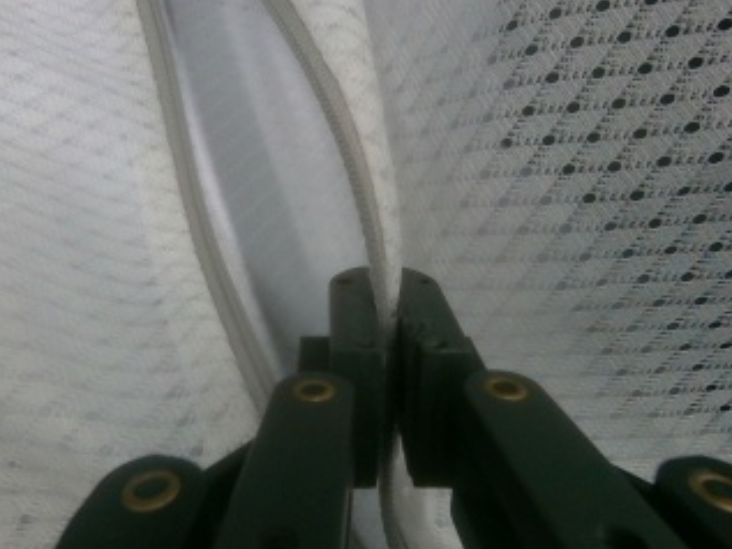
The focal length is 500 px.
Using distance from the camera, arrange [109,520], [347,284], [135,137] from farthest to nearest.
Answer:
1. [135,137]
2. [347,284]
3. [109,520]

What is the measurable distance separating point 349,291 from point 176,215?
0.06 metres

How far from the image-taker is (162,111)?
130 millimetres

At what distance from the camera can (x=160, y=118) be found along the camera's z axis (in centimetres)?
13.0

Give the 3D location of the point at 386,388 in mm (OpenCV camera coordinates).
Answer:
(3, 19, 82)

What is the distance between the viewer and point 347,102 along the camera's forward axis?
96 millimetres

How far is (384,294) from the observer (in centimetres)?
9.3

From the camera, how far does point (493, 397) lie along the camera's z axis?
0.07m

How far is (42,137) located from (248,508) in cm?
10.4

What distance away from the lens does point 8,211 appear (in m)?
0.10

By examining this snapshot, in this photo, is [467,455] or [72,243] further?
[72,243]

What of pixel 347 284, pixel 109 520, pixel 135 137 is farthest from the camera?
pixel 135 137

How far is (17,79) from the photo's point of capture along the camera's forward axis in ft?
0.36

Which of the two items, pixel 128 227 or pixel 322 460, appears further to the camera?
pixel 128 227

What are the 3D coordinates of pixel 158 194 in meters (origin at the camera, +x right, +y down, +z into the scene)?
(-0.054, -0.021, 0.127)

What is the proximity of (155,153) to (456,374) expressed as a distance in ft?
0.32

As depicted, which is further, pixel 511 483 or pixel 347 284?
pixel 347 284

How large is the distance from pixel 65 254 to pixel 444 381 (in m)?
0.09

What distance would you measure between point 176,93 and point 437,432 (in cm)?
11.0

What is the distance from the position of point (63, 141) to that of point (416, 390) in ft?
0.33

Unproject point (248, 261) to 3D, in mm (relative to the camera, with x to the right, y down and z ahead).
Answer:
(-31, -3, 128)

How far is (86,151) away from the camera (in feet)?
0.38

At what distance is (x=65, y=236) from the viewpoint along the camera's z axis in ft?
0.36
